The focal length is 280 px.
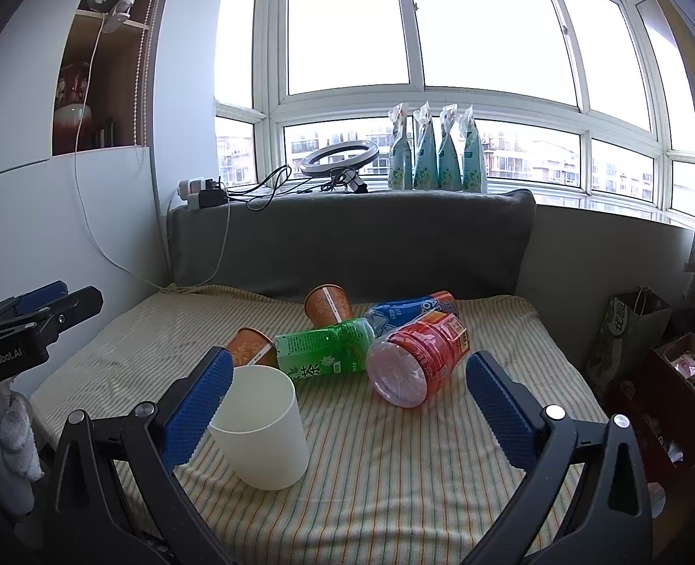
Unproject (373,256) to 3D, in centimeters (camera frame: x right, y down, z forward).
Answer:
(5.1, -5.0, 53.9)

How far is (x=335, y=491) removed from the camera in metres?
0.192

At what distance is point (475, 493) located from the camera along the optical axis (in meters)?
0.169

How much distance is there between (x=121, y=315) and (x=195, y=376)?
627 mm

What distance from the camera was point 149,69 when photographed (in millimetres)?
453

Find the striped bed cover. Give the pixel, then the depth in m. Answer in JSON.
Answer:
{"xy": [392, 467], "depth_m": 0.212}

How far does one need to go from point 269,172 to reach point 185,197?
757 millimetres

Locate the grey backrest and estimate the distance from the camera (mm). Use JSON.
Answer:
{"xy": [346, 243], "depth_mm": 541}

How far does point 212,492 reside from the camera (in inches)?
6.99

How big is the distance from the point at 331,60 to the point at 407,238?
113.5 centimetres

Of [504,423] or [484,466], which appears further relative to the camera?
[484,466]

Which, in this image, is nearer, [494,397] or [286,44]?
[494,397]

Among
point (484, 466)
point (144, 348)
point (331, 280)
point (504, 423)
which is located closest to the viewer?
point (504, 423)

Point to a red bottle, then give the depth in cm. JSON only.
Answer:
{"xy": [417, 357], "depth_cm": 24.7}

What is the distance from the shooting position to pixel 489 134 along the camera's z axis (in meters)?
1.074

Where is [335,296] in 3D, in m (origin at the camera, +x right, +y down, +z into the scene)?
(-0.017, 0.021, 0.414)

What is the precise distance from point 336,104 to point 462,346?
122.5cm

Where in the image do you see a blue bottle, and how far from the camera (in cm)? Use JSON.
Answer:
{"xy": [410, 309], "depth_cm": 36.8}

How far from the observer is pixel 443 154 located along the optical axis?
0.613 meters

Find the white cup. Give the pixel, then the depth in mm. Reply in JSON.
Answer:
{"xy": [259, 432], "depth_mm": 157}

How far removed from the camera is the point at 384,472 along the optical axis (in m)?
0.207

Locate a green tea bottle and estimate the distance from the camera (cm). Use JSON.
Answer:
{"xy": [326, 350], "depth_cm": 31.7}

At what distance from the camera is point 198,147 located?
740 millimetres
